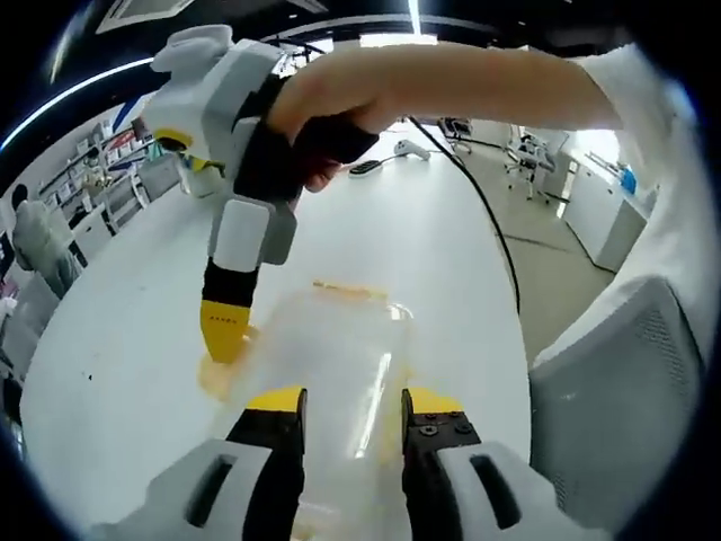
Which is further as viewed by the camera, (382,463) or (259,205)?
(382,463)

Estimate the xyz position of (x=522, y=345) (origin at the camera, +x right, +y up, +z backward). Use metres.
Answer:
(0.183, -0.075, -0.213)

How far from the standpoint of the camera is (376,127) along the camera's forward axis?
117 mm

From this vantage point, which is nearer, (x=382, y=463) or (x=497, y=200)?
(x=382, y=463)

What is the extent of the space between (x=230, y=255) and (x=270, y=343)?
0.180 metres

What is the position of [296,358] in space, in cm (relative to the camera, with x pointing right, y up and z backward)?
(-6.3, -8.3, -22.9)

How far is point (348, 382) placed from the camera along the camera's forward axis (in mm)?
208

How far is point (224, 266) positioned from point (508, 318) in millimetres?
286

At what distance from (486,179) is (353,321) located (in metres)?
3.054

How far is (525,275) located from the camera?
1.346 meters

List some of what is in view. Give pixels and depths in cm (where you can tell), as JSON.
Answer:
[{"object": "large white desk", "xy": [124, 372]}, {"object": "pale floor", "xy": [552, 265], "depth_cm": 138.6}, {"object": "yellow latch", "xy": [214, 378], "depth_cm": 21.0}]

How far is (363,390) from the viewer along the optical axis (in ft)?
0.662

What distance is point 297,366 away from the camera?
0.222 meters

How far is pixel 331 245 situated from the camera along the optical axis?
36.2 cm

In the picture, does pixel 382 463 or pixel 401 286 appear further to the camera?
pixel 401 286

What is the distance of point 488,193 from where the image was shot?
222.9 cm

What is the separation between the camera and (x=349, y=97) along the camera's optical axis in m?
0.087

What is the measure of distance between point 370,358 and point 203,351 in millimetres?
199
